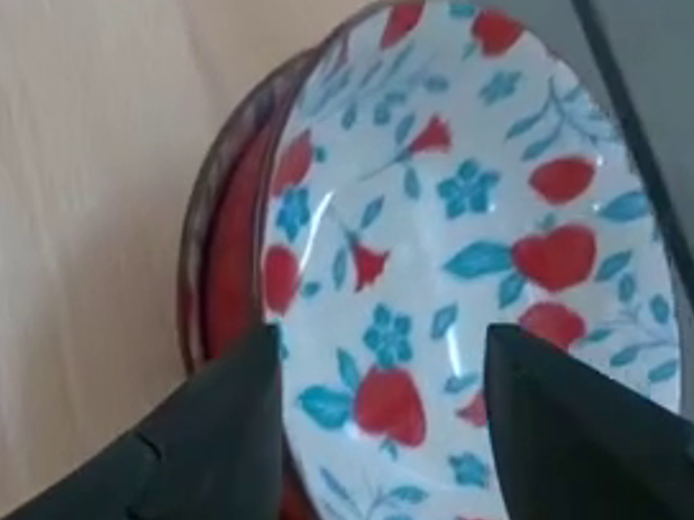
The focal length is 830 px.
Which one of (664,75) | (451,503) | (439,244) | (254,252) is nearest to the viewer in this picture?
(254,252)

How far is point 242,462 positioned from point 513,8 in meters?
1.850

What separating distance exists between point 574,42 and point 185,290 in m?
1.888

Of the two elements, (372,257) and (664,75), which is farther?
(664,75)

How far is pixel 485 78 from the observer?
17.8 centimetres

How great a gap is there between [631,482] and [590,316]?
131 millimetres

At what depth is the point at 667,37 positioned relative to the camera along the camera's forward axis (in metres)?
2.086

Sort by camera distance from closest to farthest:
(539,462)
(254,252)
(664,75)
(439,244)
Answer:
(539,462), (254,252), (439,244), (664,75)

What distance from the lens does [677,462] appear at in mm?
70

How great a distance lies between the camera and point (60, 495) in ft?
0.209

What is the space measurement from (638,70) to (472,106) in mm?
1971

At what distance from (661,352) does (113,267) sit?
124 millimetres

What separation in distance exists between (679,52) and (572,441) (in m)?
2.241

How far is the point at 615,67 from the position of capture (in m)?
1.942

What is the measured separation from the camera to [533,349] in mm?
97

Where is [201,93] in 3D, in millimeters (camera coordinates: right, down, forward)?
(-38, -43, 212)

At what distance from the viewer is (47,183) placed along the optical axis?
0.608 feet

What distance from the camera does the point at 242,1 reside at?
0.225 meters

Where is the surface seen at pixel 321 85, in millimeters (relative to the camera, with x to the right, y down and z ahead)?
(-5, -32, 152)

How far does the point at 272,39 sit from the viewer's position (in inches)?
8.95

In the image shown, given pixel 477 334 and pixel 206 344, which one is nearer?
pixel 206 344

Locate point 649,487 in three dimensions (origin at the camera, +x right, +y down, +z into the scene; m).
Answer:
(0.023, 0.018, 0.067)
